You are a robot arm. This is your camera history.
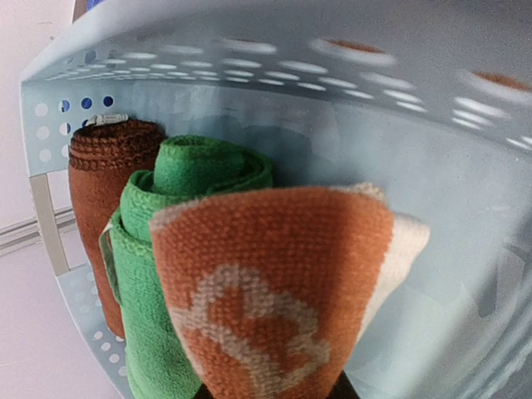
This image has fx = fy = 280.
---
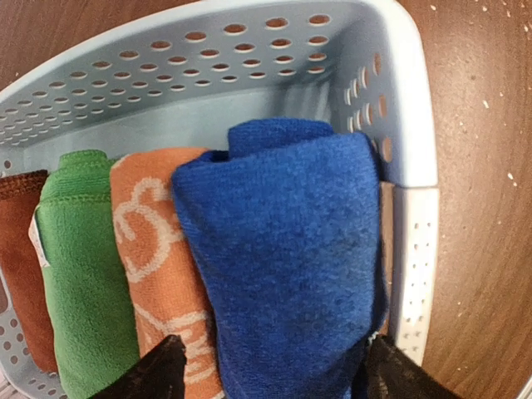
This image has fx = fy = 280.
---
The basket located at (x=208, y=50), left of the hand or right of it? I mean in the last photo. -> Left
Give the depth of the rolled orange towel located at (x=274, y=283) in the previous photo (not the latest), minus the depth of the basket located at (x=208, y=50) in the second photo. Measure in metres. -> -0.049 m
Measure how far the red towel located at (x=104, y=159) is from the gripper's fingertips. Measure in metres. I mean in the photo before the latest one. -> About 0.115 m
